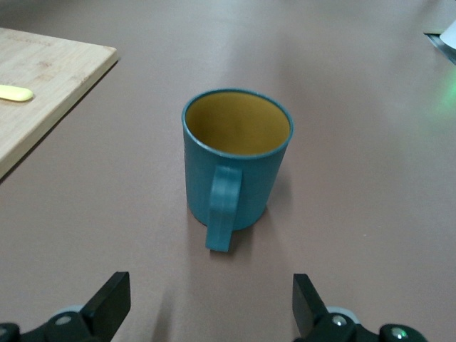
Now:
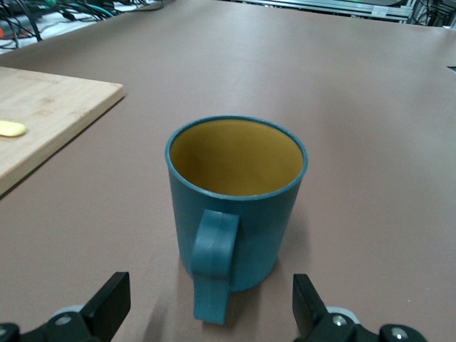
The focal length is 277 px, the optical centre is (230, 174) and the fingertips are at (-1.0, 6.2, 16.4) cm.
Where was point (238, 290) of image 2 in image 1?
[236, 229]
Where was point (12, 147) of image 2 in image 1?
[24, 111]
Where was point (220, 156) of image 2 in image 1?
[224, 122]
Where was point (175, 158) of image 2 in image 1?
[190, 124]
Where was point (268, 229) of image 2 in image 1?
[262, 181]
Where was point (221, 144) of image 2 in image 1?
[224, 113]
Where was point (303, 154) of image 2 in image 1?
[289, 123]
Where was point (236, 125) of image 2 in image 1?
[236, 96]
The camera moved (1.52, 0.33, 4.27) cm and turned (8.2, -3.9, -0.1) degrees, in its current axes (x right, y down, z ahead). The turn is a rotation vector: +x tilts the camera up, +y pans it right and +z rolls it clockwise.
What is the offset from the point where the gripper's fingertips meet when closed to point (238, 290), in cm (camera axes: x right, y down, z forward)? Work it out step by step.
Match in image 1: (236, 229)
Lens distortion: small
With the camera's turn undone = (236, 229) rotated by (-8.2, 3.9, 0.1) degrees = (255, 272)
Parallax in y = 272 - 290 = -18 px
Pixels from centre = 272 - 174 = 98 px
Depth = (focal length * move down - pixels from centre * move ahead) / parallax = (277 * 0.33 - 98 * 4.27) / (-18) = (91.41 - 418.46) / (-18) = -327.05 / (-18) = 18.2 cm
Right of the camera = (x - centre x) * depth / focal length = (238 - 230) * 18.2 / 277 = 0.5 cm
Down from the camera = (y - centre y) * depth / focal length = (290 - 174) * 18.2 / 277 = 7.6 cm
From the fingertips = (right, down, depth) - fingertips = (0.5, 7.6, 18.2) - (-1.0, 6.2, 16.4) = (1.5, 1.4, 1.8) cm
Between the fingers? no
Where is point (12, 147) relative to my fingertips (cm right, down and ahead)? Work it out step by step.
Match in image 1: (24, 111)
Lens distortion: small
With the camera's turn undone = (24, 111) rotated by (-8.2, 3.9, 0.1) degrees = (56, 153)
Parallax in x = 56 - 12 = 44 px
Pixels from centre = 56 - 230 = -174 px
Depth = (focal length * move right - pixels from centre * move ahead) / parallax = (277 * 1.52 - (-174) * 4.27) / 44 = (421.04 - (-742.98)) / 44 = 1164.02 / 44 = 26.5 cm
Right of the camera ≈ -21.1 cm
Down from the camera ≈ -2.6 cm
From the fingertips = (right, down, depth) - fingertips = (-21.1, -2.6, 26.5) - (-1.0, 6.2, 16.4) = (-20.1, -8.8, 10.1) cm
Between the fingers? no
